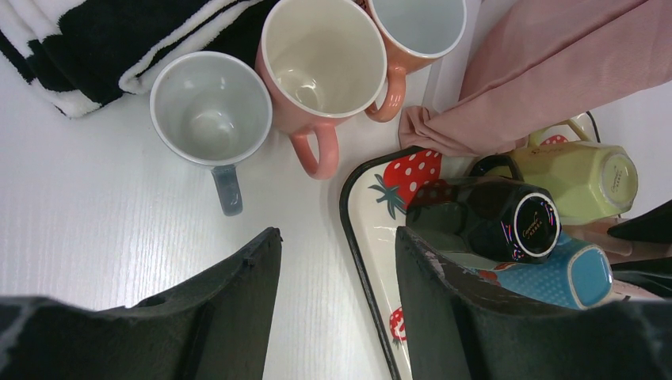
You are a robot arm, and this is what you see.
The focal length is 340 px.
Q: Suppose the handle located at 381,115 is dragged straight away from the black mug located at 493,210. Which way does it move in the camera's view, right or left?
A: left
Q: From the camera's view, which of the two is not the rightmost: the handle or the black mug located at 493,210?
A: the handle
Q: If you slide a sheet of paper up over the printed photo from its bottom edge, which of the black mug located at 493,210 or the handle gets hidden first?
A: the black mug
